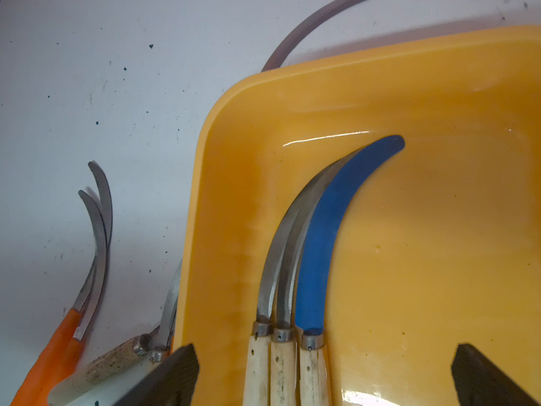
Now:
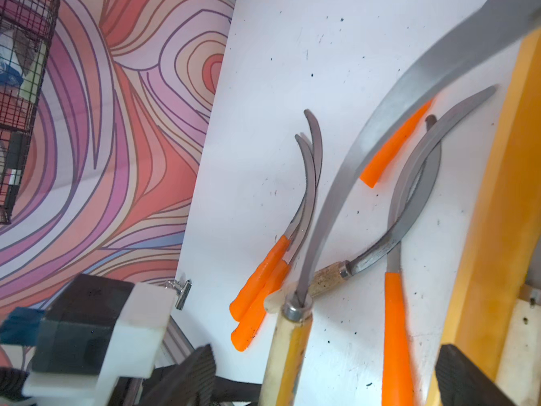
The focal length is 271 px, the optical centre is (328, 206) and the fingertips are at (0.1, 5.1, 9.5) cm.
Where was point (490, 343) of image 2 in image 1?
[237, 377]
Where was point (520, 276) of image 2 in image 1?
[254, 314]
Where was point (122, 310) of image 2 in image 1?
out of view
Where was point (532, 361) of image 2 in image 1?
[259, 383]
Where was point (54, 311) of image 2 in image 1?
out of view
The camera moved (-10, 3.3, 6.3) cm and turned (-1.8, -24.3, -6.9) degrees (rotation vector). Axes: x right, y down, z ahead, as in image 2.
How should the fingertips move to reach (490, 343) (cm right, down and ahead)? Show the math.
Same point in image 1: (237, 377)
Lens distortion: small
With the camera's turn undone = (237, 377) rotated by (1.8, 24.3, 6.9) degrees = (338, 351)
Disparity in x = 338 - 490 = -152 px
Pixels from centre = 338 - 328 = 10 px
Depth = (focal length · move right - pixels from centre · move ahead) / disparity = (271 · (-10) - 10 · 6.3) / (-152) = (-2710 - 63) / (-152) = -2773 / (-152) = 18.2 cm
Right of the camera ≈ 10.9 cm
Down from the camera ≈ 8.6 cm
From the fingertips = (right, down, depth) - fingertips = (10.9, 8.6, 18.2) - (0.1, 5.1, 9.5) = (10.8, 3.5, 8.7) cm
Between the fingers? no
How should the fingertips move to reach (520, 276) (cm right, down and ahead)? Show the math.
Same point in image 1: (254, 314)
Lens distortion: small
With the camera's turn undone = (254, 314) rotated by (1.8, 24.3, 6.9) degrees = (360, 298)
Disparity in x = 360 - 520 = -160 px
Pixels from centre = 360 - 328 = 32 px
Depth = (focal length · move right - pixels from centre · move ahead) / disparity = (271 · (-10) - 32 · 6.3) / (-160) = (-2710 - 201.6) / (-160) = -2911.6 / (-160) = 18.2 cm
Right of the camera ≈ 12.9 cm
Down from the camera ≈ 4.4 cm
From the fingertips = (right, down, depth) - fingertips = (12.9, 4.4, 18.2) - (0.1, 5.1, 9.5) = (12.8, -0.7, 8.7) cm
Between the fingers? no
